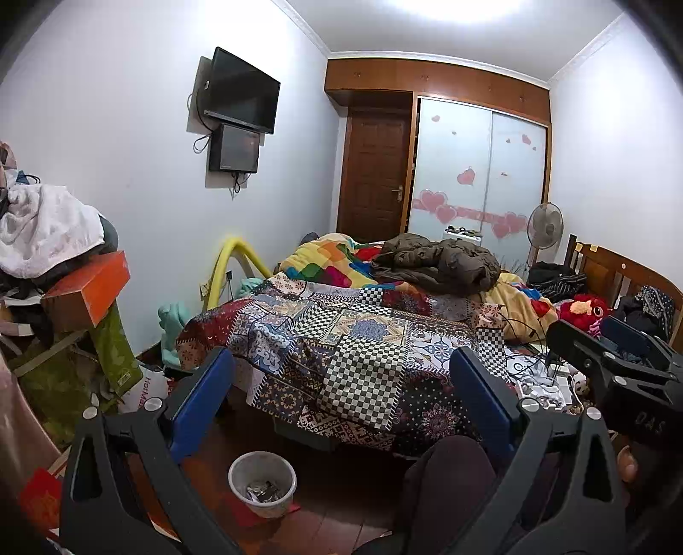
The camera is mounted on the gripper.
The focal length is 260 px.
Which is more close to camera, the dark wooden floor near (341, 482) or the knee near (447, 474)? knee
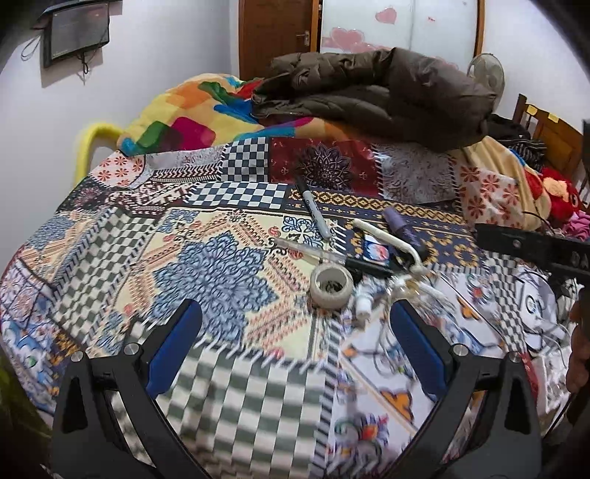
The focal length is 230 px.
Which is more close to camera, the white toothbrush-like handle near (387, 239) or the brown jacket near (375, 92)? white toothbrush-like handle
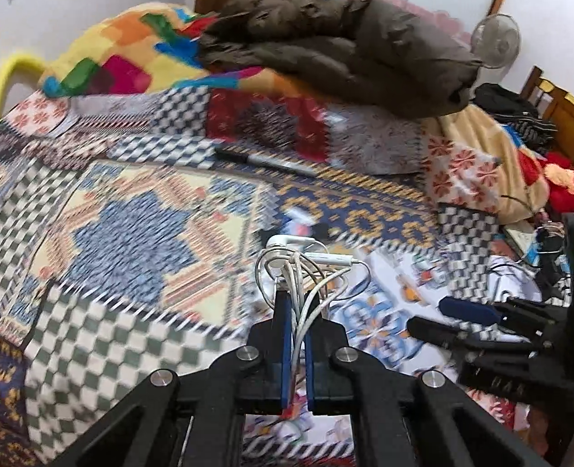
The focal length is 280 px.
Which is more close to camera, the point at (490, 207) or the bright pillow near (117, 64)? point at (490, 207)
